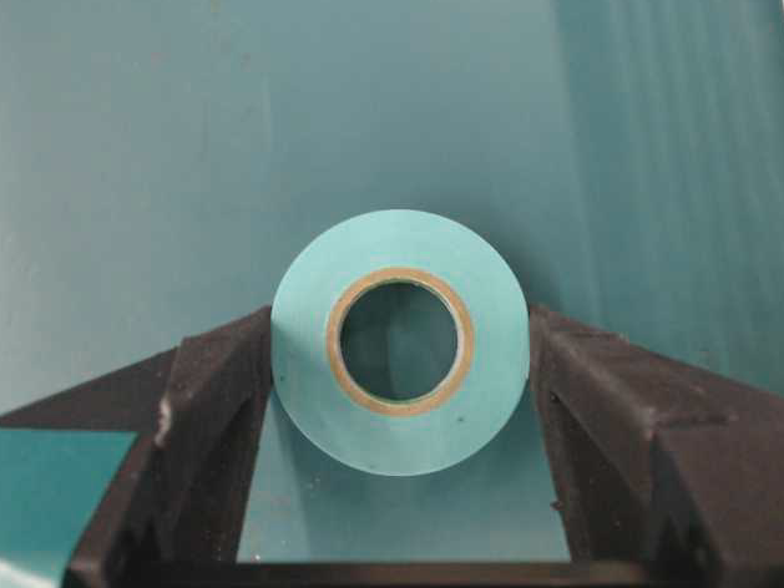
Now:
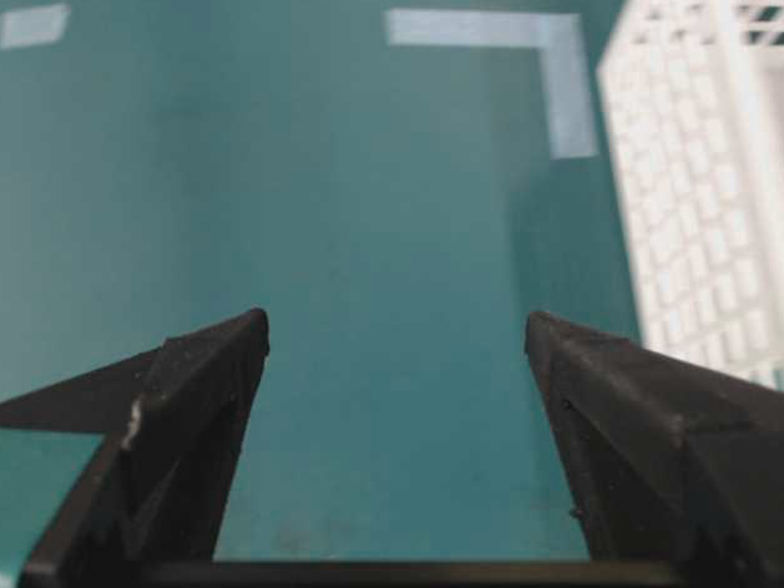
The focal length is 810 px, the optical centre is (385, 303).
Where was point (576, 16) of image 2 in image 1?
out of view
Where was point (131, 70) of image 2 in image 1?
out of view
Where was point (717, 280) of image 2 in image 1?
out of view
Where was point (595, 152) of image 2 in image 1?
out of view
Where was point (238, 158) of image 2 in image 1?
out of view
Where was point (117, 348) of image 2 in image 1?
out of view
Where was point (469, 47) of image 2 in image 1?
out of view
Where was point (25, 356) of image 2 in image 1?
out of view
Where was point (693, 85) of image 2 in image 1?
out of view
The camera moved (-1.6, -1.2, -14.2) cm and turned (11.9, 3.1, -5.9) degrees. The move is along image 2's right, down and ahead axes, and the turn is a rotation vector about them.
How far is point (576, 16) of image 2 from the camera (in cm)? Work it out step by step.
Match in image 1: out of view, so can't triangulate
Estimated depth: about 37.3 cm
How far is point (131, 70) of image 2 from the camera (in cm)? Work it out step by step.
Match in image 1: out of view, so can't triangulate
Estimated depth: about 34.3 cm
